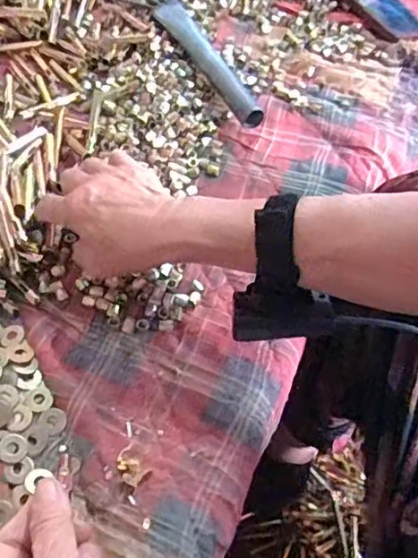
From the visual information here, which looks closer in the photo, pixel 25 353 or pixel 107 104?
pixel 25 353

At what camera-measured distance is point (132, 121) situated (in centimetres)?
55.8

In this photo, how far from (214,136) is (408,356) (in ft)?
0.925

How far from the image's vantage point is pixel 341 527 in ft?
2.479

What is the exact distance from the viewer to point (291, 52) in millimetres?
654

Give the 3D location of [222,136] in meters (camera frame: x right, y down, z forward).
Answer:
(0.013, -0.145, 0.570)

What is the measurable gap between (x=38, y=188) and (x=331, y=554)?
0.588 meters

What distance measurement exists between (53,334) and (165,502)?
15.4cm

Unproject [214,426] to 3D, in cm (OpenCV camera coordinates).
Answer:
(0.4, 10.7, 40.3)

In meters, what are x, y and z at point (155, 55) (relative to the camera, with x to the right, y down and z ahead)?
(-0.060, -0.248, 0.620)

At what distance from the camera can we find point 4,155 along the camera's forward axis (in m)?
0.516

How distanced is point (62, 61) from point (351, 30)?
343 mm

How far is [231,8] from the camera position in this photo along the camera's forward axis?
0.690 meters

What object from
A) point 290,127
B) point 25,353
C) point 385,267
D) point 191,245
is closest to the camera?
point 385,267

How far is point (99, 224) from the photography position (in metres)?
0.397

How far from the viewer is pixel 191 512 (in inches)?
14.55

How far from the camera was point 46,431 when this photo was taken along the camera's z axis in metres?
0.391

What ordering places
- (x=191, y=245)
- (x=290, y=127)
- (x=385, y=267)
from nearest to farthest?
1. (x=385, y=267)
2. (x=191, y=245)
3. (x=290, y=127)

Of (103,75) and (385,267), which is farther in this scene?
(103,75)

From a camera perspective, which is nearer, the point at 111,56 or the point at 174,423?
the point at 174,423

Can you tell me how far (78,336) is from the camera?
0.436 meters

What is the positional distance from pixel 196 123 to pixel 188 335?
24.3 cm

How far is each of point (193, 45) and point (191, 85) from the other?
4.6 centimetres
